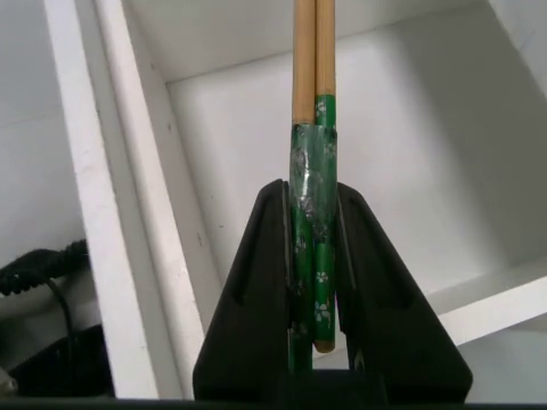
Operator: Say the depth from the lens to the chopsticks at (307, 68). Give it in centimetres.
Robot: About 11.5 centimetres.
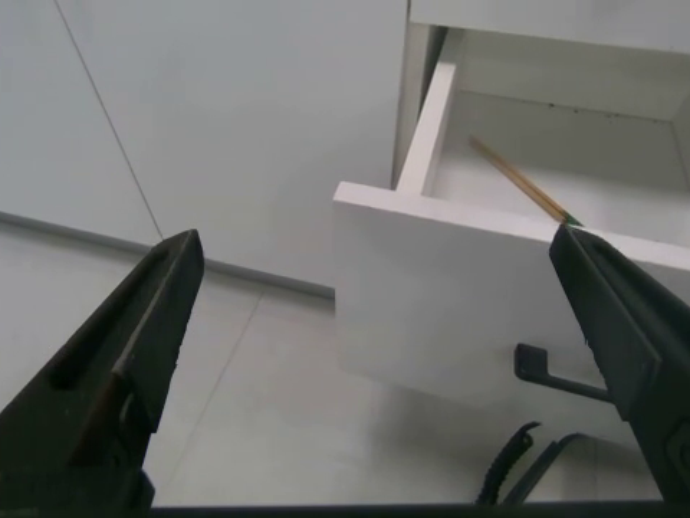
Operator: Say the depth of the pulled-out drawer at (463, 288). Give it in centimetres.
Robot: About 29.8 centimetres.
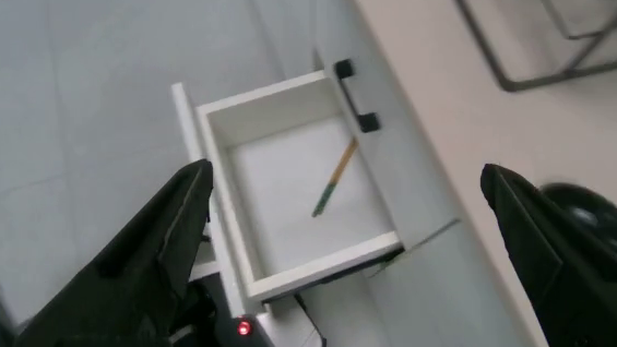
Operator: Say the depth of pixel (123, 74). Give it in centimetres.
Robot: About 127.7 centimetres.
